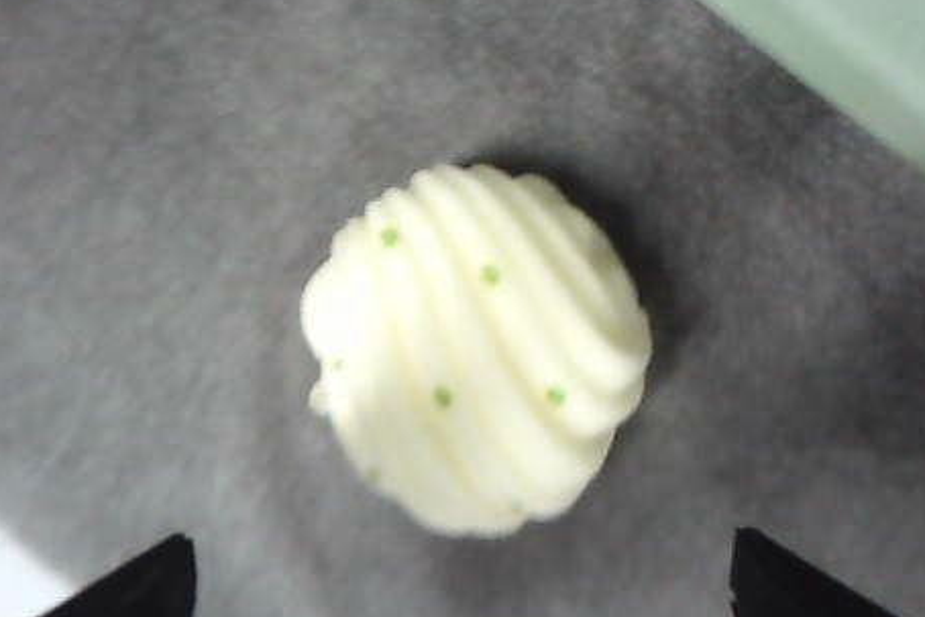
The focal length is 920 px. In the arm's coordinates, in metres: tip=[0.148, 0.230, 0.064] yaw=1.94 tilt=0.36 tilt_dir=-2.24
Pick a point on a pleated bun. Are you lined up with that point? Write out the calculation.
Pleated bun: pixel (477, 349)
Where the gripper would land: (488, 531)
Gap right in the picture ≈ -0.001 m
Gap up in the picture ≈ 0.028 m
Picture right, in the arm's axes = (cos(yaw), sin(yaw)) = (cos(1.94), sin(1.94)) = (-0.361, 0.933)
Picture up, in the arm's axes = (-sin(yaw), cos(yaw)) = (-0.933, -0.361)
Move = gap right × picture right + gap up × picture up = -0.001 × (-0.361, 0.933) + 0.028 × (-0.933, -0.361) = (-0.026, -0.011) m
Goal = tip + move = (0.148, 0.230) + (-0.026, -0.011) = (0.122, 0.219) m
Length of the move = √((-0.026)² + (-0.011)²) = 0.028 m
Lined up (within 0.02 m)? 0.028 ≥ 0.02, so no
